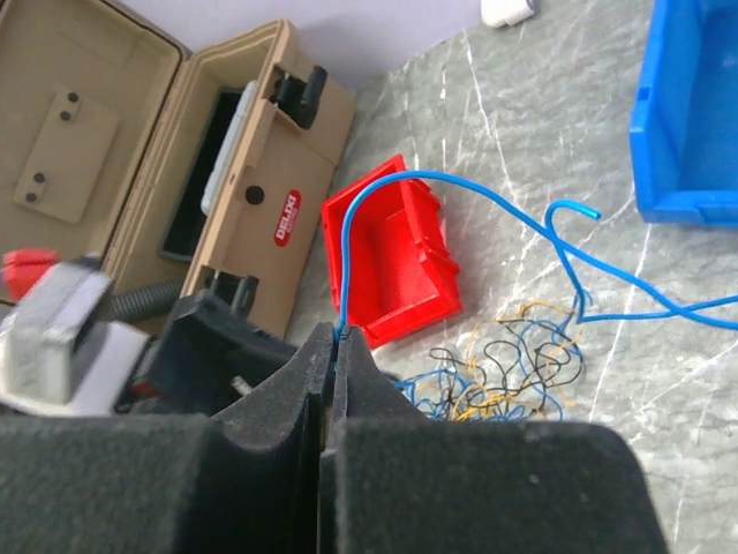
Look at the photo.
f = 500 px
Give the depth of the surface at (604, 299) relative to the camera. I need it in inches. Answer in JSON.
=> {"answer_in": 17.7}
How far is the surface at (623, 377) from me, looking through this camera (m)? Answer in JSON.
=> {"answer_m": 0.419}
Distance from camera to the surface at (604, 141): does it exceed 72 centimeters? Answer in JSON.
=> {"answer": false}
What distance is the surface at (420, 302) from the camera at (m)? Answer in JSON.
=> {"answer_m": 0.511}
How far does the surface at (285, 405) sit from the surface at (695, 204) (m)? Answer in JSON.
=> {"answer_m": 0.396}
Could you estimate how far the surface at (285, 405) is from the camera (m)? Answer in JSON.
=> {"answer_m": 0.085}
